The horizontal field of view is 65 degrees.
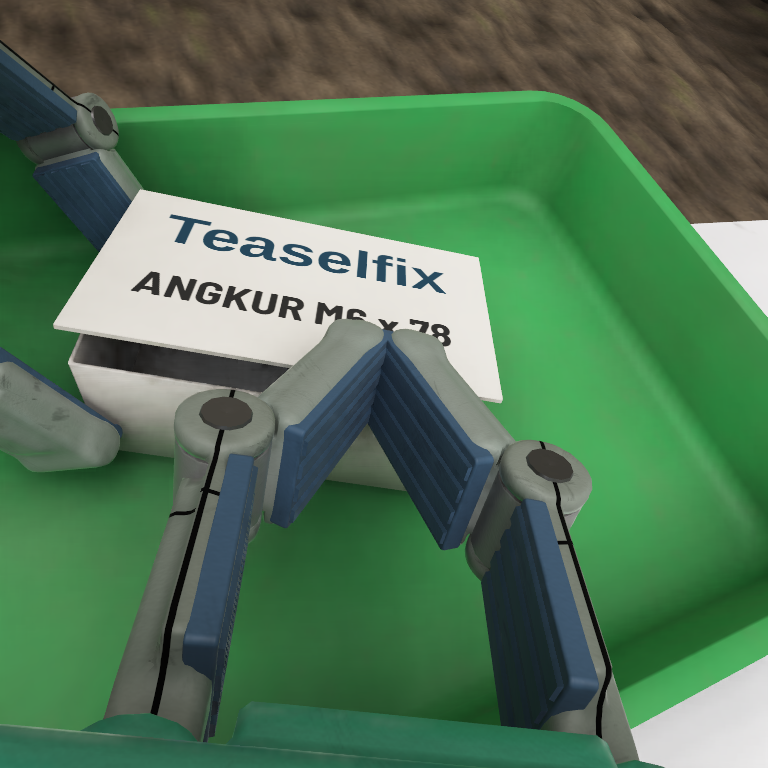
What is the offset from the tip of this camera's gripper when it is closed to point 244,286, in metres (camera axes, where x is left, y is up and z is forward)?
(0.033, 0.026, 0.022)

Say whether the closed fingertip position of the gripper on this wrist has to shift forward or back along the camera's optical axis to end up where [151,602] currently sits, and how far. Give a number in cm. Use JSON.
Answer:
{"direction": "back", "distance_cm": 5.7}

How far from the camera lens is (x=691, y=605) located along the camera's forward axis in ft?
0.602

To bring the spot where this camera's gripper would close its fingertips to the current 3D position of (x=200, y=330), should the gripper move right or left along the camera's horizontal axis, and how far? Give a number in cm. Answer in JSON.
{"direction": "left", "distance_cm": 4.0}

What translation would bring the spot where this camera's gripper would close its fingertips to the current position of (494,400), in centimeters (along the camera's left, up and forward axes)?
(-2.7, -0.2, 1.4)

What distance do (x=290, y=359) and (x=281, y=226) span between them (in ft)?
0.180

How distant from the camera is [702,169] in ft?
2.335

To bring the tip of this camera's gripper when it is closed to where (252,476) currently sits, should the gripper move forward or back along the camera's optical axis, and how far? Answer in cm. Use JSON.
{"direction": "back", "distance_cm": 4.2}

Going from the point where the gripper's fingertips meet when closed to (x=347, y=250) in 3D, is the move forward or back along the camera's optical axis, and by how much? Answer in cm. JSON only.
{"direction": "forward", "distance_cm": 4.3}

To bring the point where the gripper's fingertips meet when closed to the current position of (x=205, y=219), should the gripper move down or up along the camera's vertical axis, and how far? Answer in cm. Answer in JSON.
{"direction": "up", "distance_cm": 4.7}

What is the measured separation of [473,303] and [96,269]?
3.77 inches

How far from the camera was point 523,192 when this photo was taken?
275mm

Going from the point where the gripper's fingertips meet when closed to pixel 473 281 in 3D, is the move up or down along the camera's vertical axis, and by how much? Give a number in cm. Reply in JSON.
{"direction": "up", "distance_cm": 3.1}

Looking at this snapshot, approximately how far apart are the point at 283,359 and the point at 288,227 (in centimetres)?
5.5

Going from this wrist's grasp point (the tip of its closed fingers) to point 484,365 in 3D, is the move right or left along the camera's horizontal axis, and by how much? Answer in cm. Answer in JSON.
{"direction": "right", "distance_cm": 2.6}

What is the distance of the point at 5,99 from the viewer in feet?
0.486

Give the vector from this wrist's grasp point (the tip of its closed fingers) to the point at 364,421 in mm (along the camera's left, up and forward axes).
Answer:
(3, -7, 1)

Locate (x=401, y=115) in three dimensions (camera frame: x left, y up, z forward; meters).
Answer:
(-0.007, 0.101, 0.226)

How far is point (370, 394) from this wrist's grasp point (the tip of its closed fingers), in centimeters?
0.2

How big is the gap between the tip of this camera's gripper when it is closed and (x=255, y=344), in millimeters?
31
